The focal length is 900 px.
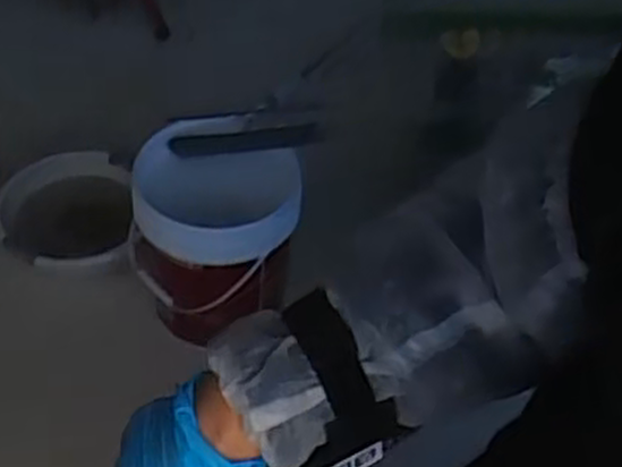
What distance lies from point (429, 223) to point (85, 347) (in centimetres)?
146.3

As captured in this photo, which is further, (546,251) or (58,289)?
(58,289)

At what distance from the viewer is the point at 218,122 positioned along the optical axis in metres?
1.794

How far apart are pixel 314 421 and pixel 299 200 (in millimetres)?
1244

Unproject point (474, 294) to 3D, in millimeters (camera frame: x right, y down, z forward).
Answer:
(76, 28, 423)

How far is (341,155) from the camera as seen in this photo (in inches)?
67.87

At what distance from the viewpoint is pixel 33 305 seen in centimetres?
178.7

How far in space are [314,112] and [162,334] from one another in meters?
0.547

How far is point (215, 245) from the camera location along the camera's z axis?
1.618m

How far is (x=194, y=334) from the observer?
183.0cm

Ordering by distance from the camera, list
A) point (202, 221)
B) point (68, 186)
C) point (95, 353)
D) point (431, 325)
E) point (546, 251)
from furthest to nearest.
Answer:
point (68, 186) → point (95, 353) → point (202, 221) → point (431, 325) → point (546, 251)

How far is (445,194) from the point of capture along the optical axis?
0.463m

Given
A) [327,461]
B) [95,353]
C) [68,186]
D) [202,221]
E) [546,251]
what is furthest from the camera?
[68,186]

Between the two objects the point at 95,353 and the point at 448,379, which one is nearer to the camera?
the point at 448,379

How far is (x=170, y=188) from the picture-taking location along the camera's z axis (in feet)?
5.572

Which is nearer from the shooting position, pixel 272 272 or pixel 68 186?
pixel 272 272

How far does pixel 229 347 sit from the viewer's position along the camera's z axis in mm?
427

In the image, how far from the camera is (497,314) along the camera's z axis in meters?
0.424

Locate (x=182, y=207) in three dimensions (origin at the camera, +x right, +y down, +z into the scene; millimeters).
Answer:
(-230, -46, 1603)

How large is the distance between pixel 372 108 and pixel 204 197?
43.4 cm

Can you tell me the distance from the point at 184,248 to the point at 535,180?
1.274m

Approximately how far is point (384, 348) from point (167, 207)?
4.014 ft

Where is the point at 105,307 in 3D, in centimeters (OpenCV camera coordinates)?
(-42.3, 15.3, 183.2)
